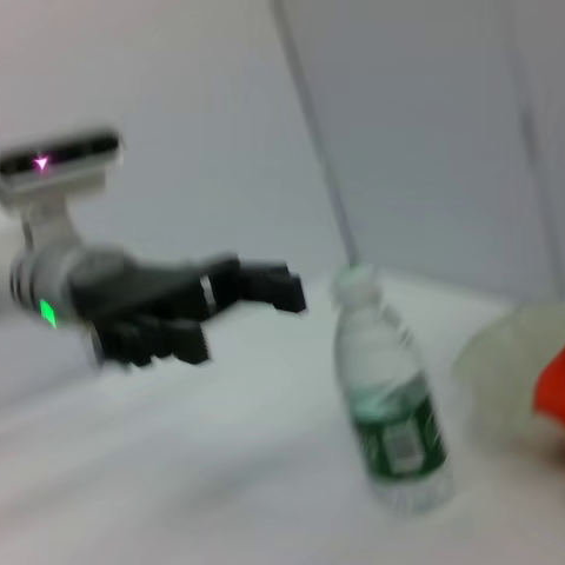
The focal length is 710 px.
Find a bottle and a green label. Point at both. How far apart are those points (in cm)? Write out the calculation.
Bottle: at (377, 356), depth ≈ 46.5 cm
Green label: at (404, 446), depth ≈ 47.5 cm
Offset in the image plane ≈ 6.4 cm
Depth offset = 47.5 − 46.5 = 1.0 cm
Straight-line distance = √(offset in the image plane² + depth offset²) = √(6.4² + 1.0²) = 6.5 cm
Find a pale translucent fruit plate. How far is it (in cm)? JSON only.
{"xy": [500, 365], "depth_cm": 58.9}
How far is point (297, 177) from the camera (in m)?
1.011
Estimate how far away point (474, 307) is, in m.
0.800
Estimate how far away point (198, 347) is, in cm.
41.8
